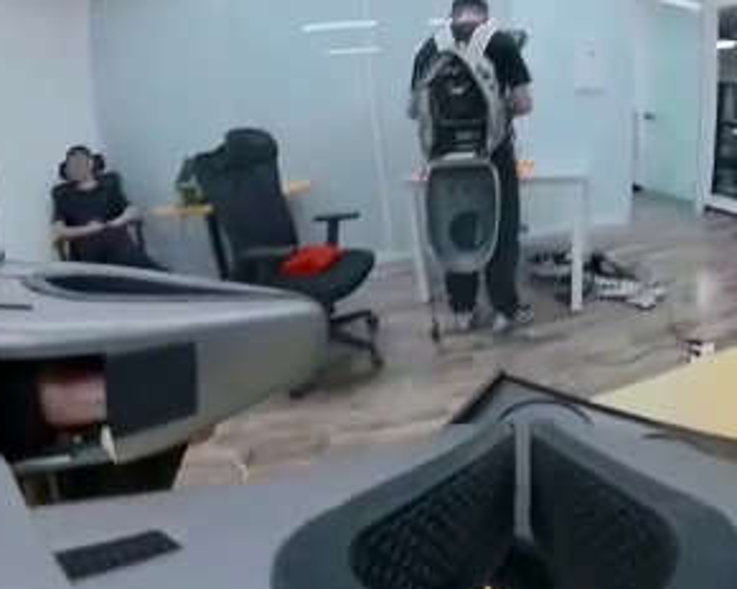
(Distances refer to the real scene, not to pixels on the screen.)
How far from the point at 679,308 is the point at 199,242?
11.351 feet

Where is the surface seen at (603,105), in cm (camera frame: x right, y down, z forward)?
(199.8, -170.9, 271.4)

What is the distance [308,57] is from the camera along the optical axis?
277.4 cm

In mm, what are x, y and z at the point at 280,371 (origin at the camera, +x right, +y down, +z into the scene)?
(-27, 24, 127)

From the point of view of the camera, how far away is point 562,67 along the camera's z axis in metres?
2.622

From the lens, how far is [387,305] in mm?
2546

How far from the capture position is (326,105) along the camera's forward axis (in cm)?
290.5

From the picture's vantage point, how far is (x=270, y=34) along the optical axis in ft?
8.931

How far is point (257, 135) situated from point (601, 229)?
9.606 ft

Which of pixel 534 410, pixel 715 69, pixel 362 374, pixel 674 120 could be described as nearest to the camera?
pixel 534 410

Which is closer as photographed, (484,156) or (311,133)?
(484,156)

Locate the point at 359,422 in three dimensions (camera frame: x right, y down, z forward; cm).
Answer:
(-5.1, 51.8, 161.5)

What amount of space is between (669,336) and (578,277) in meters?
0.579

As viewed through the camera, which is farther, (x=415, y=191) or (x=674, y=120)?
(x=674, y=120)

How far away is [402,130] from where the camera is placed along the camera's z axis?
2.944 meters

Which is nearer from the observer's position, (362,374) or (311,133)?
(362,374)

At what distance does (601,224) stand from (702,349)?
2.193 metres

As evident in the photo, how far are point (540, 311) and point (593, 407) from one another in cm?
190.2

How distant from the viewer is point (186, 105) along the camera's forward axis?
115.65 inches

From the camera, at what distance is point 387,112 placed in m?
2.901

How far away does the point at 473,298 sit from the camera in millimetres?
1980

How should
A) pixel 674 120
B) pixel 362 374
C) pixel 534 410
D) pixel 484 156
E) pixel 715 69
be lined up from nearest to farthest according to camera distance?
pixel 534 410 < pixel 484 156 < pixel 362 374 < pixel 715 69 < pixel 674 120

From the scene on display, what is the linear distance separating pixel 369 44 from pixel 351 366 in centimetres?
236.9
